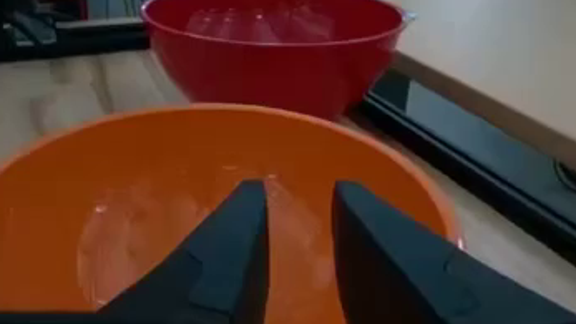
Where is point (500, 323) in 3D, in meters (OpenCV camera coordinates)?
(0.022, 0.017, 0.060)

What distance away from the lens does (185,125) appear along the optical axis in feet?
1.074

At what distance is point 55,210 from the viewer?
282mm

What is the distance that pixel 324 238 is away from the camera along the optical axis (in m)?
0.307

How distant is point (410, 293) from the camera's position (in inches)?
2.81

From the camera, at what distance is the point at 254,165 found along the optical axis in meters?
0.339

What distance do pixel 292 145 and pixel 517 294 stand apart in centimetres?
26.2

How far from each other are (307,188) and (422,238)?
9.53 inches

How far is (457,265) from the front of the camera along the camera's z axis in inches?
2.91

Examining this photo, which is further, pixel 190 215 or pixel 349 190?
pixel 190 215

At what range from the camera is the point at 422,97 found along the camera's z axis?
63.4 cm

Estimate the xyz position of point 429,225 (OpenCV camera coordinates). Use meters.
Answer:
(0.061, 0.027, 0.245)

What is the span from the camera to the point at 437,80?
1.922 feet

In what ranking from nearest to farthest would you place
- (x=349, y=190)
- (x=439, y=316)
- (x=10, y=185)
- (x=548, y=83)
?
1. (x=439, y=316)
2. (x=349, y=190)
3. (x=10, y=185)
4. (x=548, y=83)

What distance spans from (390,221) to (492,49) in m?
0.644

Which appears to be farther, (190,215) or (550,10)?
(550,10)

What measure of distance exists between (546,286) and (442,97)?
0.272 metres

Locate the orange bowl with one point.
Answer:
(193, 223)
